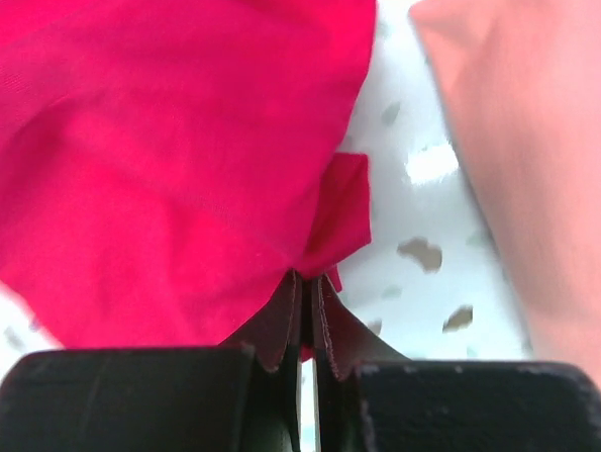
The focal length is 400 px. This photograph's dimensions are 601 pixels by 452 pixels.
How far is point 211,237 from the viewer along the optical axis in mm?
161

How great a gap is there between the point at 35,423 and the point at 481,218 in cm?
15.4

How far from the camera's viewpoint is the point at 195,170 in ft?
0.475

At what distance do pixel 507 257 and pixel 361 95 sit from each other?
0.259 ft

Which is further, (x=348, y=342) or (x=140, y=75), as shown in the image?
(x=140, y=75)

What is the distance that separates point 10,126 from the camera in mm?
157

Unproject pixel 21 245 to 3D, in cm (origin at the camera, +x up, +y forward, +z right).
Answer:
(-0.9, 18.4, -12.9)

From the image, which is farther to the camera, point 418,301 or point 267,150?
point 418,301

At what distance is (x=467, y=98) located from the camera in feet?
0.418

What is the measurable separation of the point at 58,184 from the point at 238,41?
100 mm

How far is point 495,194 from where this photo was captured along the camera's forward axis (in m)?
0.134

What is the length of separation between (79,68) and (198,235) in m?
0.073

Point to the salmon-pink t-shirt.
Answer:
(545, 137)

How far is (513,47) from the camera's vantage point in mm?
108

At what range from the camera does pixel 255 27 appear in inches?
5.22

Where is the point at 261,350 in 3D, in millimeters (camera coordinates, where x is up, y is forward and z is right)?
(-24, 77, -8)

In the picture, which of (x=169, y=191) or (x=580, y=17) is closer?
(x=580, y=17)

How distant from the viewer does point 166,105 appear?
14.1 centimetres
